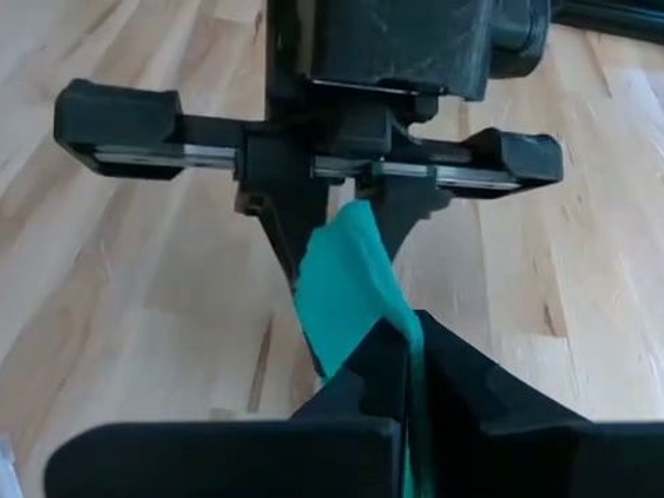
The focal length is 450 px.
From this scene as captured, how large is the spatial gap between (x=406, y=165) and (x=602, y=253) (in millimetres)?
173

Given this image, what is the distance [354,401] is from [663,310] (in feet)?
0.852

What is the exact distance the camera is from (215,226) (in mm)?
249

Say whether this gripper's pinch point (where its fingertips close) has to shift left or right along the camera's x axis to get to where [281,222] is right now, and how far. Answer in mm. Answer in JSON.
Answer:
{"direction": "left", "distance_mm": 36}

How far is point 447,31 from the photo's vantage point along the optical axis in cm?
10.5

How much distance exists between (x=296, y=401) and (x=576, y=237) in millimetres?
196

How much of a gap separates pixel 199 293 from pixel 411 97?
0.139 m

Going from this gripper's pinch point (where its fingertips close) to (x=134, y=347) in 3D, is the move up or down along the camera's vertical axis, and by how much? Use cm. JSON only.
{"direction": "down", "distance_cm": 2.6}

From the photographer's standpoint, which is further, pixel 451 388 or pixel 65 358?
pixel 65 358

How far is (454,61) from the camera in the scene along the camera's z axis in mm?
107

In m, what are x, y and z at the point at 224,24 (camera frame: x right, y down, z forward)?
(-0.083, -0.176, 0.357)

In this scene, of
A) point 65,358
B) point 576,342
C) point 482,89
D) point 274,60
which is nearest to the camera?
point 482,89

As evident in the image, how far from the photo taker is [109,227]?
242 millimetres

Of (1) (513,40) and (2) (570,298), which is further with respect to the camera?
(2) (570,298)

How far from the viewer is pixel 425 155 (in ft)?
0.553

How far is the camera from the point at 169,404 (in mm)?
194

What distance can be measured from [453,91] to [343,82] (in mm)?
27

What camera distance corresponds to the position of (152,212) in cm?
25.0

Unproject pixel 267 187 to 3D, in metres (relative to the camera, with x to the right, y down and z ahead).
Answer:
(-0.021, -0.020, 0.151)

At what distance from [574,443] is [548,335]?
217mm

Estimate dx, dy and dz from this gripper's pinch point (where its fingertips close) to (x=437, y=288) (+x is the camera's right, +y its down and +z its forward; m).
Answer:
(0.038, 0.002, 0.130)

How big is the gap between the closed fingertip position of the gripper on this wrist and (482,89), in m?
0.063

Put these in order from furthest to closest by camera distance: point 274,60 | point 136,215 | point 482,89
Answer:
1. point 136,215
2. point 274,60
3. point 482,89

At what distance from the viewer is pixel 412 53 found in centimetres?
10.5

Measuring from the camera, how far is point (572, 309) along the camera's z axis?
0.780 feet

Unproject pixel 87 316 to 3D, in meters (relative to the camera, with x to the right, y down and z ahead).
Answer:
(-0.112, 0.031, 0.214)
